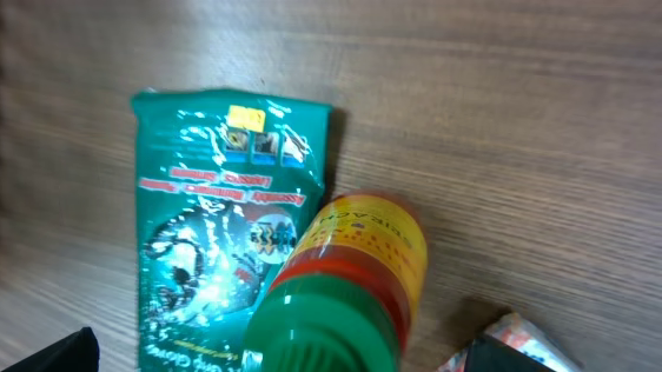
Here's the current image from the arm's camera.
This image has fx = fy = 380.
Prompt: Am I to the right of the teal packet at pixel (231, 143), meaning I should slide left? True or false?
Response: True

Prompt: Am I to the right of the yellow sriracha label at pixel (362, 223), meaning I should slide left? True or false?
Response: False

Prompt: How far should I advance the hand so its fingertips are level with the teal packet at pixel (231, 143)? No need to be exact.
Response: Around 16cm

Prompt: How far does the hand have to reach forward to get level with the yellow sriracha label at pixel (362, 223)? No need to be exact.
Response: Around 7cm

